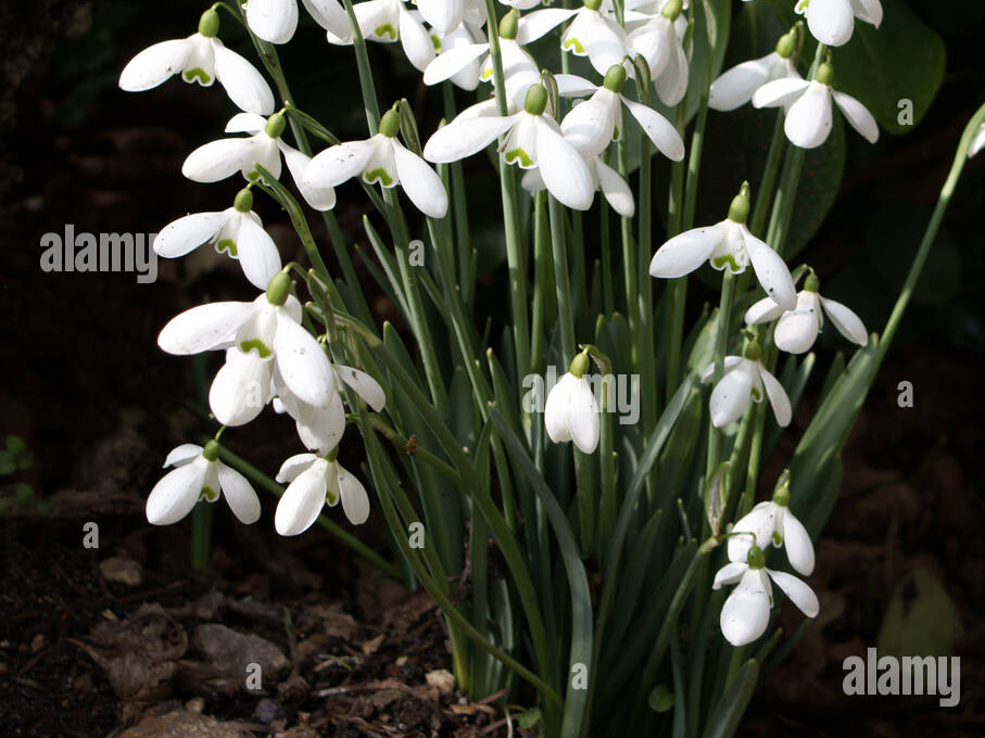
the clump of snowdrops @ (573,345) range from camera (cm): 46.5
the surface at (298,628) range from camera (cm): 52.8
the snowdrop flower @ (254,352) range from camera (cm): 38.7
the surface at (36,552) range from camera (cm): 52.4
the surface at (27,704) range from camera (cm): 48.0
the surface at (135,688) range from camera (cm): 48.5
